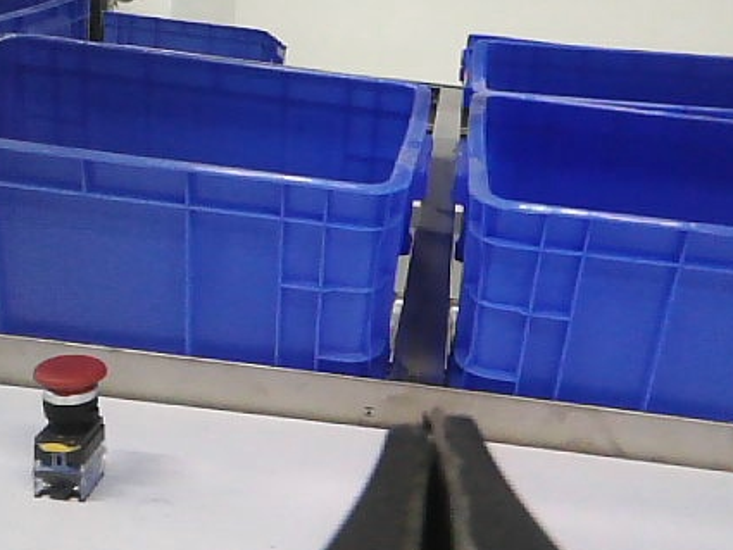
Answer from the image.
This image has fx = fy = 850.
please estimate depth for the surface at 221,506
Measure in cm.
=> About 50.7 cm.
Guess how far the surface at 504,157 is from the lens. Measure in cm.
=> About 83.7 cm.
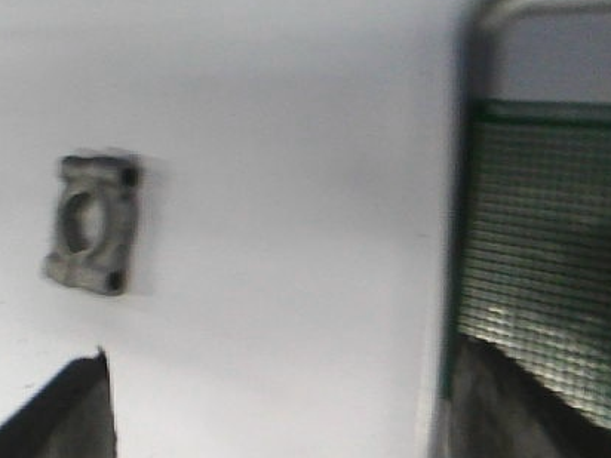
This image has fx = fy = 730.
please estimate depth for the surface at 598,292
Measure in cm.
=> About 17.9 cm.
Guess how far the surface at 125,221 is from the lens. Measure in cm.
=> About 27.4 cm.
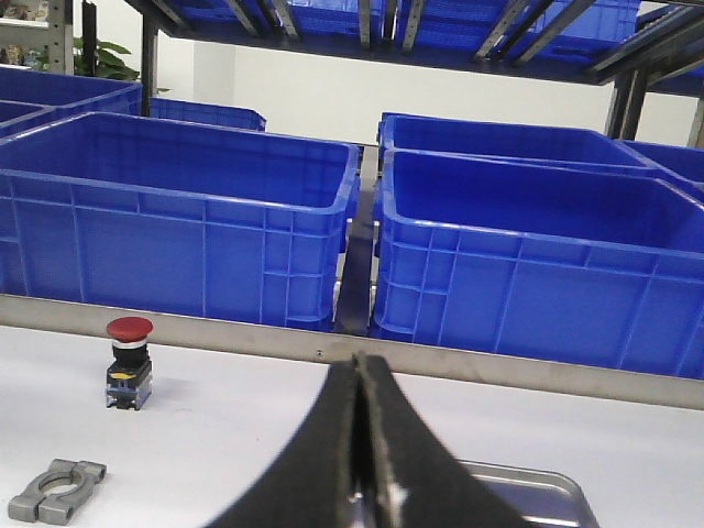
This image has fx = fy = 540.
please estimate depth for the surface at 61,162
Measure in cm.
=> About 76.4 cm.
Guess how far the surface at 671,266 is from the lens. Measure in cm.
=> About 54.8 cm.
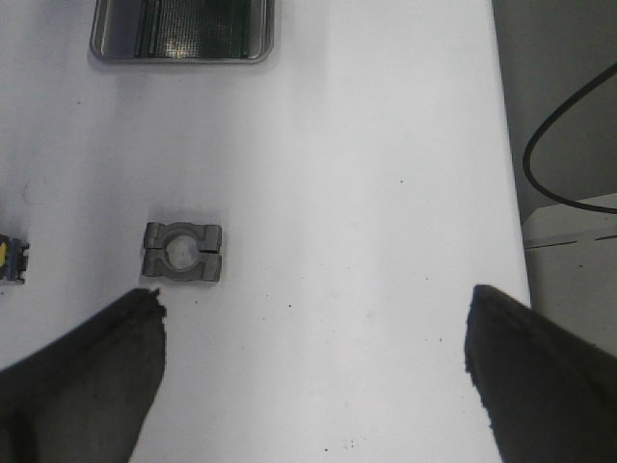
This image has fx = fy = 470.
please estimate depth for the surface at 170,190
Measure in cm.
=> About 35.0 cm.
Guess how far the surface at 522,330 is from the lens. Measure in cm.
=> About 8.6 cm.
